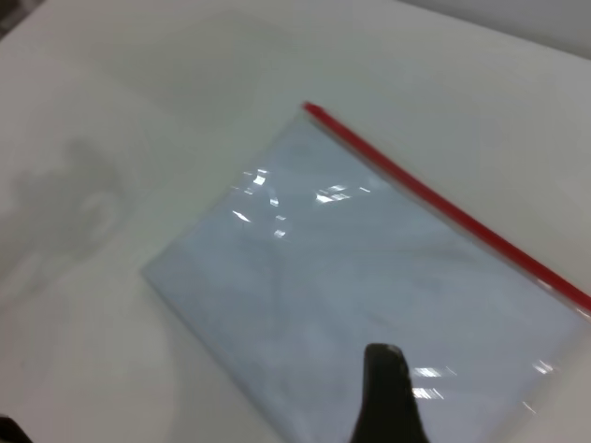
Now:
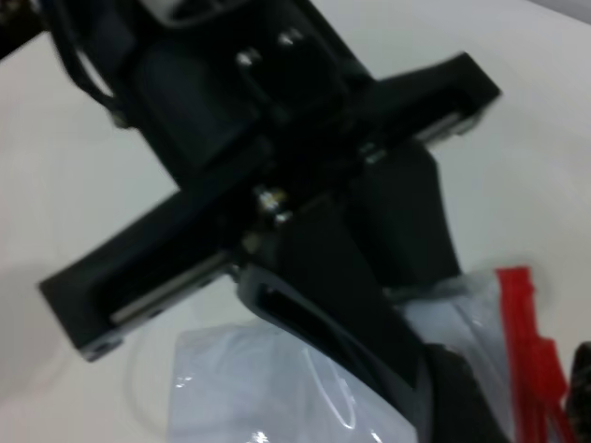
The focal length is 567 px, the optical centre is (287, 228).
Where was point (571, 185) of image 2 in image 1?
[417, 98]
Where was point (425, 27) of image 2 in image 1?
[312, 17]
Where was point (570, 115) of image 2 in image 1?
[409, 60]
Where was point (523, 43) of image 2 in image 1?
[374, 21]
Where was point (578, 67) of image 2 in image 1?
[408, 32]
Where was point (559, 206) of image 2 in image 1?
[413, 110]
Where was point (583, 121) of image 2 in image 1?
[416, 62]
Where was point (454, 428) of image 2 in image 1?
on the gripper
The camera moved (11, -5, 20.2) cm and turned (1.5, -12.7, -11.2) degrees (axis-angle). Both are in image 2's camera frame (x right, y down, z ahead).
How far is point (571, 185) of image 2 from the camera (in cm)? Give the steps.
Match in image 1: (417, 98)
Lens distortion: small
Corrected for the turn = (417, 98) rotated by (-1.5, 12.7, 11.2) degrees = (581, 146)
Shift in y = 146 − 185 = -39 px
Pixels from centre = 146 − 228 = -82 px
Depth = (focal length × move down − pixels from centre × move ahead) / shift = (567 × (-5) − (-82) × 20.2) / (-39) = (-2835 − (-1656.4)) / (-39) = -1178.6 / (-39) = 30.2 cm
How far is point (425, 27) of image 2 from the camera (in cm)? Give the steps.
Match in image 1: (312, 17)
Lens distortion: small
Corrected for the turn = (312, 17) rotated by (-1.5, 12.7, 11.2) degrees = (481, 47)
Shift in x = 481 − 425 = 56 px
Pixels from centre = 481 − 287 = 194 px
Depth = (focal length × move right − pixels from centre × move ahead) / shift = (567 × 11 − 194 × 20.2) / 56 = (6237 − 3918.8) / 56 = 2318.2 / 56 = 41.4 cm
